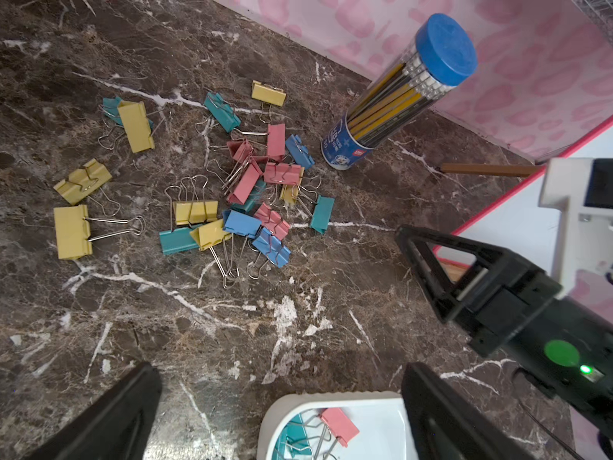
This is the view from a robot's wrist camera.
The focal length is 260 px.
Need depth of the spot at pixel (460, 69) from the camera.
A: 26.3 centimeters B: 16.3 centimeters C: 10.1 centimeters D: 42.3 centimeters
-> A
The spot at pixel (136, 434) or the spot at pixel (243, 186): which one is nearer the camera?
A: the spot at pixel (243, 186) B: the spot at pixel (136, 434)
-> B
Tell me how far into the scene the spot at pixel (279, 32) sits, measured from the camera.
A: 44.5 centimeters B: 89.0 centimeters C: 62.9 centimeters
-> A
So how far away from us is the spot at pixel (73, 108) in this picture?
A: 53.4 centimeters B: 102.2 centimeters C: 195.5 centimeters D: 27.9 centimeters
-> D
How far back from the lens is the spot at pixel (509, 345)?
A: 81.1 centimeters B: 20.2 centimeters C: 40.5 centimeters
-> B
Say the depth of the spot at pixel (320, 168).
A: 78.3 centimeters B: 42.3 centimeters
-> B
